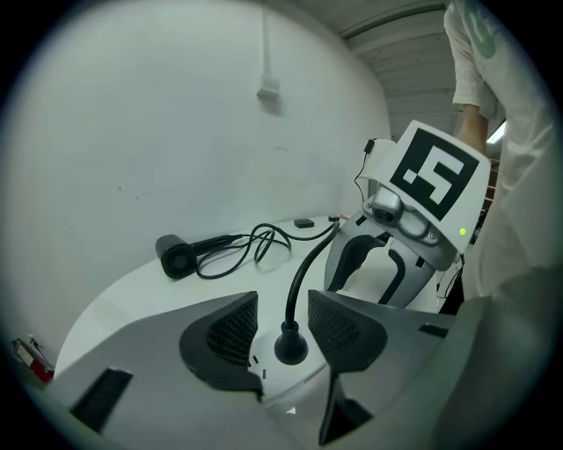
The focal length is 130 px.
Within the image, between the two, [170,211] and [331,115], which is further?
[331,115]

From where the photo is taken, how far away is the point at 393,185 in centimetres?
8.8

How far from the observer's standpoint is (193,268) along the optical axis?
0.233 meters

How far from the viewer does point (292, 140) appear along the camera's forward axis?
522 millimetres

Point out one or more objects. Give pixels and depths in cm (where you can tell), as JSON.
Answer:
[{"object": "cord", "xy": [303, 268]}, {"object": "black plug", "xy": [290, 345]}, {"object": "hair dryer", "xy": [178, 256], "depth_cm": 20.7}]

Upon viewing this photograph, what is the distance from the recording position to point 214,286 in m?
0.203

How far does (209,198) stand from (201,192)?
0.031m

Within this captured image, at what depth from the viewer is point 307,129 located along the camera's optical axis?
550 mm

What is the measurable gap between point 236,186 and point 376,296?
0.481m

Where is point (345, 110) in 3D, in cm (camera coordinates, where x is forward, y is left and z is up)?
(67.6, -43.3, 78.5)

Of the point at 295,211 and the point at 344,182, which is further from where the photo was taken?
the point at 344,182

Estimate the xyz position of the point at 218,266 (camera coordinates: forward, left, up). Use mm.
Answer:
(258, 132, -86)

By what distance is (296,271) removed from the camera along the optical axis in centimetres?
24.4

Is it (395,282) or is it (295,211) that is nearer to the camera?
(395,282)

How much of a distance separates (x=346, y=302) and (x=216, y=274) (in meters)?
0.239

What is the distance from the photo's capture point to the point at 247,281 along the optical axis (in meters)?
0.218

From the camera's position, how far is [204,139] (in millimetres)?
344

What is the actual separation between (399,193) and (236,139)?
48.8cm
